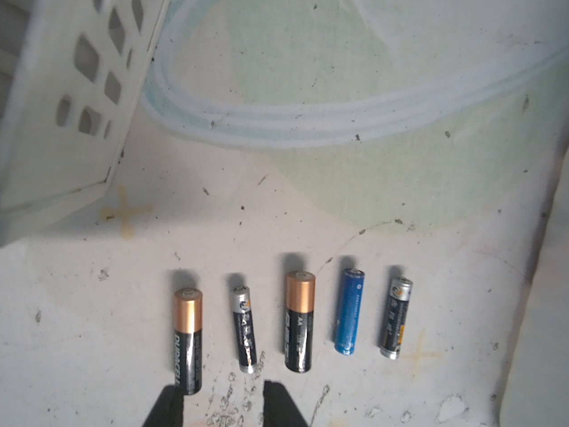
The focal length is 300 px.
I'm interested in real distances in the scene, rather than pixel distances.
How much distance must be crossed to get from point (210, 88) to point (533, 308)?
0.698ft

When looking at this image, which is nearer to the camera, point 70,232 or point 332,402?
point 70,232

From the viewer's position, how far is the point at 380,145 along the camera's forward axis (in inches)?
6.46

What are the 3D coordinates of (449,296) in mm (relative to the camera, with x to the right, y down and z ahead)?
(92, 45, 198)

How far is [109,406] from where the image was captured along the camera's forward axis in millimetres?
143

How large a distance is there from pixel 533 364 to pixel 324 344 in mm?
119

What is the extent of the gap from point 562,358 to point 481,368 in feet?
0.140

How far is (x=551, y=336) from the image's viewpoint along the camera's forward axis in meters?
0.193

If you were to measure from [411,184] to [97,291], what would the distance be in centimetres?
16.7

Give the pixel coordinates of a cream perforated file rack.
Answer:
(11,69)

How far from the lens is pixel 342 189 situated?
0.532 feet

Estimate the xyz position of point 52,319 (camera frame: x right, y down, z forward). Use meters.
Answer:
(-0.111, 0.048, 0.126)

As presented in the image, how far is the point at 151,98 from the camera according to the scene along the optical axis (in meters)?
0.123

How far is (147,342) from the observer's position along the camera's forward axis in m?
0.143

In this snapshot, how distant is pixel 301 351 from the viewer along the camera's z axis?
0.159 meters

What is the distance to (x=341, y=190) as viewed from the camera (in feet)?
0.532

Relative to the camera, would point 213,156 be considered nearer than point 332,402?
Yes

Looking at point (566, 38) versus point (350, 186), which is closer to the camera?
point (350, 186)
